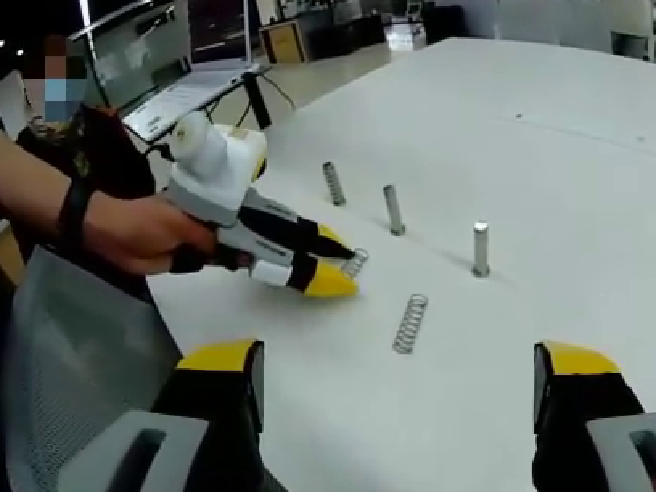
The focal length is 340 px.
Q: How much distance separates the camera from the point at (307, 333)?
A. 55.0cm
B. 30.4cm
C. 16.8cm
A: B.
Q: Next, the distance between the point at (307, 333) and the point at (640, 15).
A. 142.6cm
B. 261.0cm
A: B.
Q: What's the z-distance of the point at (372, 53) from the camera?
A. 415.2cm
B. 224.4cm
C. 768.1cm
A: A.
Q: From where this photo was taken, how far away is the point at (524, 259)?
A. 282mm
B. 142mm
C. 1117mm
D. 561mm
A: A.
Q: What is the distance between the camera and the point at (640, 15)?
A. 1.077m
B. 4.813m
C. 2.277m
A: A.
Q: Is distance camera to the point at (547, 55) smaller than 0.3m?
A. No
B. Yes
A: A.
